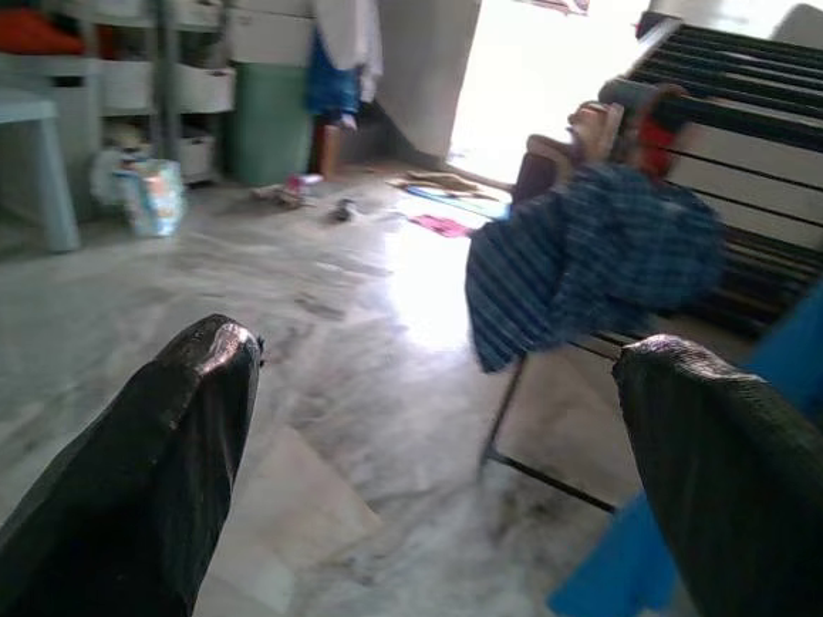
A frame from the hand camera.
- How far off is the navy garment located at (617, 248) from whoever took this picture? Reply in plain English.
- Roughly 634 mm.
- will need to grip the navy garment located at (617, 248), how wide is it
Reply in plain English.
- It's about 182 mm across.
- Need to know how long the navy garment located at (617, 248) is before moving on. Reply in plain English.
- About 289 mm, I think.
